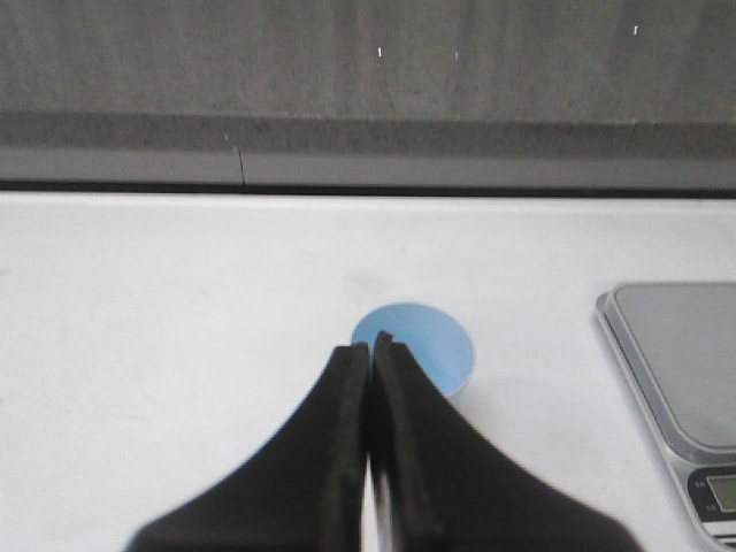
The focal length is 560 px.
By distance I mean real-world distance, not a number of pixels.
### What is the Euclidean distance between point [515, 382] and point [200, 447]? A rough figure will do.
9 inches

### Work out how far point [327, 258] is from the camera's viewpoint. A rough figure will do.
20 inches

### Distance of point [63, 147] from the lens? A rough figure will do.
21 inches

### Work out how far point [614, 469] is from the camera's viewpoint. A rough figure will do.
15 inches

### Can you tell how much farther the camera is from point [515, 382] than from point [36, 505]? A rough figure will do.
3 inches

### So is point [369, 301] further from the camera than 40 inches, would you say? Return a boolean.
false

